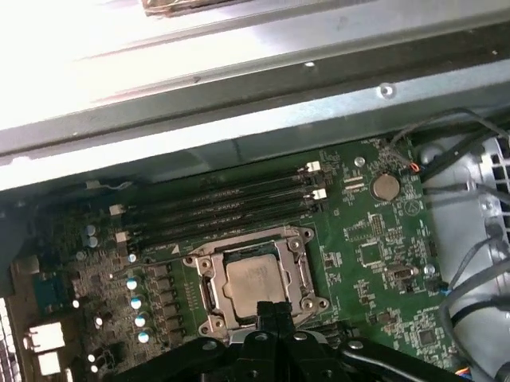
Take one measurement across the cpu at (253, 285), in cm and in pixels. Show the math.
Physical size ≈ 4.4 cm
Edge pixels: (224, 293), (280, 279)
Apparent size = √((280 − 224)² + (293 − 279)²) = 58 px
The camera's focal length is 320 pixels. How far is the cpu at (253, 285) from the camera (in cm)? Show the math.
Depth = focal length × physical size / apparent size = 320 × 4.4 / 58 = 24.3 cm
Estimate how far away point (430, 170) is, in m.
0.257
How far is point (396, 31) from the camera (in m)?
0.271
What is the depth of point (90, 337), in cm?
24.2
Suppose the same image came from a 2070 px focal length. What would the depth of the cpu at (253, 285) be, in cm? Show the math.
Depth = focal length × physical size / apparent size = 2070 × 4.4 / 58 = 157.0 cm
